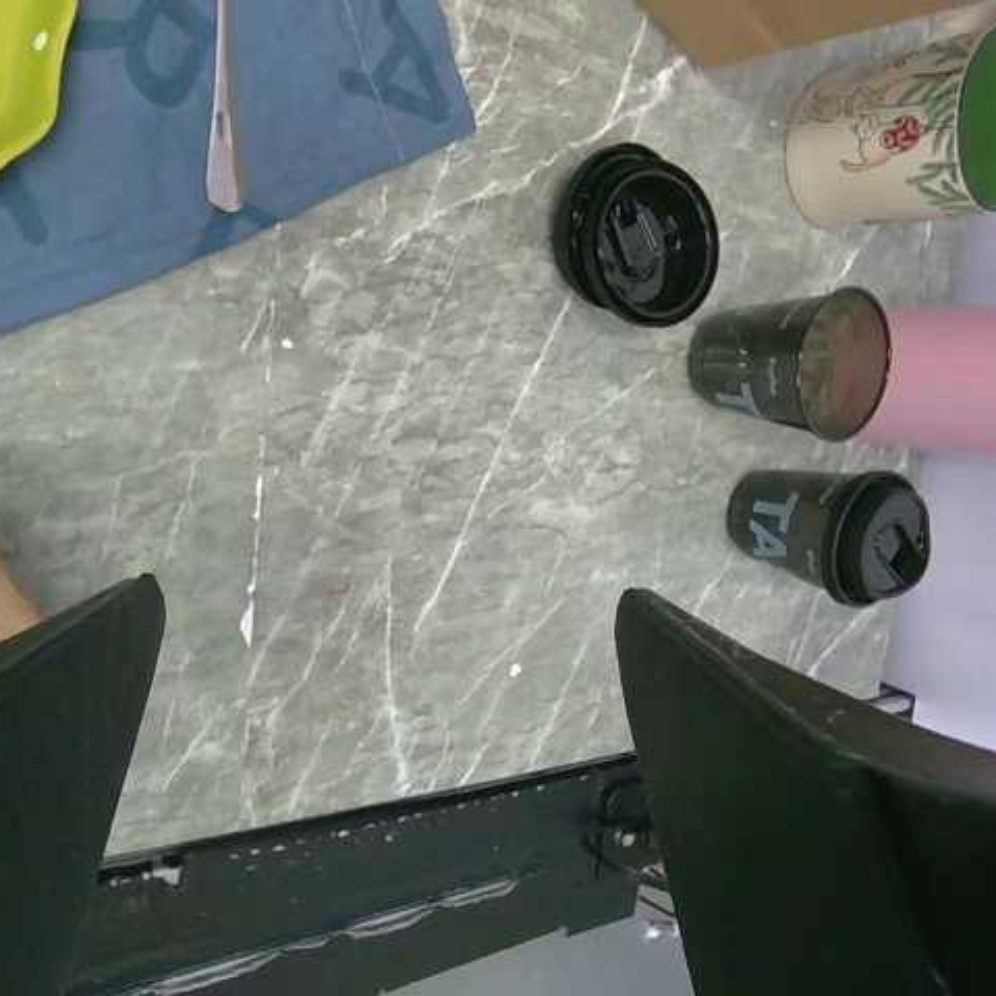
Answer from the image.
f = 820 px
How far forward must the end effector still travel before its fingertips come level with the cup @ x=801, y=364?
About 10.5 in along the axis.
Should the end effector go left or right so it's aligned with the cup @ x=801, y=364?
Right.
